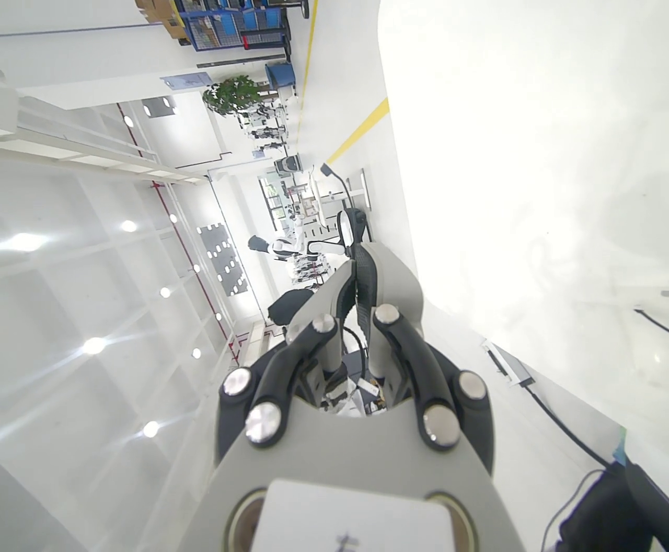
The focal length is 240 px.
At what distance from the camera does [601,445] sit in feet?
3.04

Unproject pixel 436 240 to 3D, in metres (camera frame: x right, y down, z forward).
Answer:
(0.160, -0.034, 0.453)

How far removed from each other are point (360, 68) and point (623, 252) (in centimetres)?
242.2

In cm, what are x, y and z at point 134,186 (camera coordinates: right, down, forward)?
(-504.1, -164.9, 533.8)

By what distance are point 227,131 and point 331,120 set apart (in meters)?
4.47

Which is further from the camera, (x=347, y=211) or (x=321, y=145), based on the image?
(x=321, y=145)

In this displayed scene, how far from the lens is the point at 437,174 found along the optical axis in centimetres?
39.4

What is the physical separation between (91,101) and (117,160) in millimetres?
967

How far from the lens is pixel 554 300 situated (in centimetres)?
26.0

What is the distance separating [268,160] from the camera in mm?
6698

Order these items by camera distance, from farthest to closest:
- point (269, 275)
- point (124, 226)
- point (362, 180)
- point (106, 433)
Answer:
point (269, 275) > point (124, 226) > point (106, 433) > point (362, 180)

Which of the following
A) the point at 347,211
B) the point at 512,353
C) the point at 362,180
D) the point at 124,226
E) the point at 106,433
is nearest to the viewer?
the point at 512,353

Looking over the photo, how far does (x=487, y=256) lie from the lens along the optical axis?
337mm

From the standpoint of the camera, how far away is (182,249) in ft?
20.09

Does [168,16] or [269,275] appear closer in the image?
[168,16]

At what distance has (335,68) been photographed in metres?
2.54

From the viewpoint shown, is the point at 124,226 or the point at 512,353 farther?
the point at 124,226

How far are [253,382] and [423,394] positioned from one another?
1.98 inches

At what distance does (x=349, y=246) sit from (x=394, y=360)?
2.92 metres

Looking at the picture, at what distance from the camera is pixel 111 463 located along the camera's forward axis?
3.19 meters

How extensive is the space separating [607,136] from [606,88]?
34mm

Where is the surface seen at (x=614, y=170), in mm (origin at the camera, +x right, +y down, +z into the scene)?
(205, -69, 184)

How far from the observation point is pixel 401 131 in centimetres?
46.2
